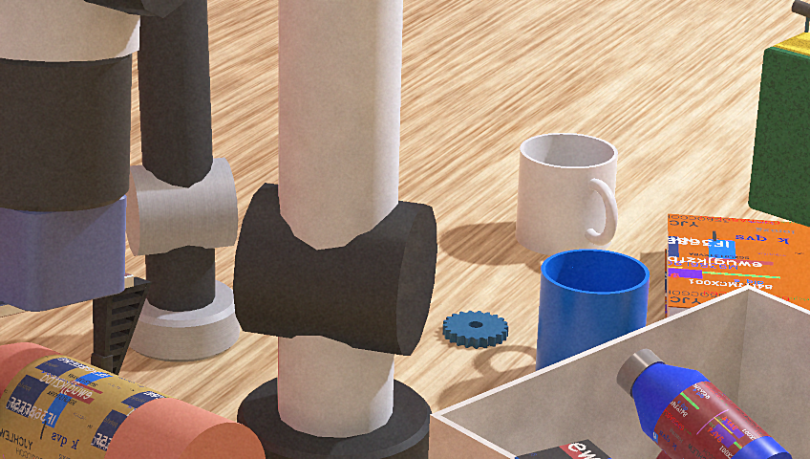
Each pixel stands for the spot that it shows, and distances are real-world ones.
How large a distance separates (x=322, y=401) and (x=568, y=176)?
0.432 m

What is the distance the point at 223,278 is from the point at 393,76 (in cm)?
44.2

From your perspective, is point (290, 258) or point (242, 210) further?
point (242, 210)

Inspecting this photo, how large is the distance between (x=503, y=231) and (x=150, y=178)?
1.295ft

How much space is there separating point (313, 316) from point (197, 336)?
0.230 m

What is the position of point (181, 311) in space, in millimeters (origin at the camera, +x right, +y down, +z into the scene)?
(-169, 62, 1627)

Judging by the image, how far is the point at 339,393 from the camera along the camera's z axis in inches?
56.73

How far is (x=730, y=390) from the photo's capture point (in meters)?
1.513

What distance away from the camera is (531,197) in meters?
1.820

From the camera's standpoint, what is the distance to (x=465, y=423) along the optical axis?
1.326 m

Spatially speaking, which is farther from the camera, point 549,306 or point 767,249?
point 767,249

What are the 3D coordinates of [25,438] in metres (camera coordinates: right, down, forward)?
(-0.168, 0.093, 0.956)

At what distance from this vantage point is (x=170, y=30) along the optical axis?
5.104 feet

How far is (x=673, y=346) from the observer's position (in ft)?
4.758

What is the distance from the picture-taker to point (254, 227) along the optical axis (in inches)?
55.65

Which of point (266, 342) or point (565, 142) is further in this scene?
point (565, 142)

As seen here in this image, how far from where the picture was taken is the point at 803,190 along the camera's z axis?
106.7 centimetres
